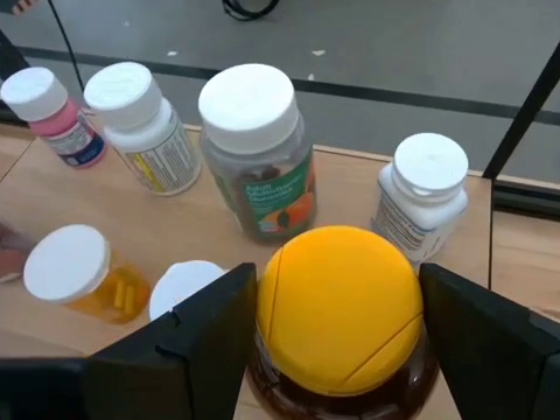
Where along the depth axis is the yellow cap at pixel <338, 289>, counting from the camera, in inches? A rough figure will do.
roughly 4 in
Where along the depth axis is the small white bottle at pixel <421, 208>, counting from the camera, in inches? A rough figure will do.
roughly 8 in
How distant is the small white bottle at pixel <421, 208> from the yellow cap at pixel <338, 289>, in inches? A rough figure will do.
roughly 5 in
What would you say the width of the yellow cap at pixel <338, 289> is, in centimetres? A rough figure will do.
roughly 4 cm
